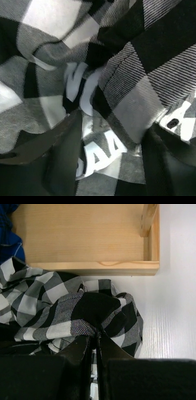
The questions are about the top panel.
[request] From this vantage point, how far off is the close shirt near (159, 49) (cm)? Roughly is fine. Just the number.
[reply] 12
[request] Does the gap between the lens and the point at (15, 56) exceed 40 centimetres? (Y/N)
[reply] N
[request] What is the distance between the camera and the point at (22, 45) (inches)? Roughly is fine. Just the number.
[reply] 7
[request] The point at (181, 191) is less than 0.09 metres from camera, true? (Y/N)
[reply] Y
